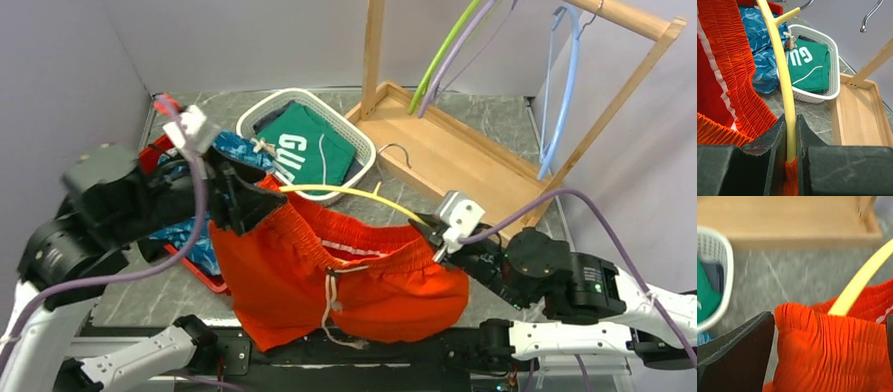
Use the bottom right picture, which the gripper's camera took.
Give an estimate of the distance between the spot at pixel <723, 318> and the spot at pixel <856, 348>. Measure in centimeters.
51

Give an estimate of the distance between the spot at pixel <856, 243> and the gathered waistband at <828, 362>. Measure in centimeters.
65

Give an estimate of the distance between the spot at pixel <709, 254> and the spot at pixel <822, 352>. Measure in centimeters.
58

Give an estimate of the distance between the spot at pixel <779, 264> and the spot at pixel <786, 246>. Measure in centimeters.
5

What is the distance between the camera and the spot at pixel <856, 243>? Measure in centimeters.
74

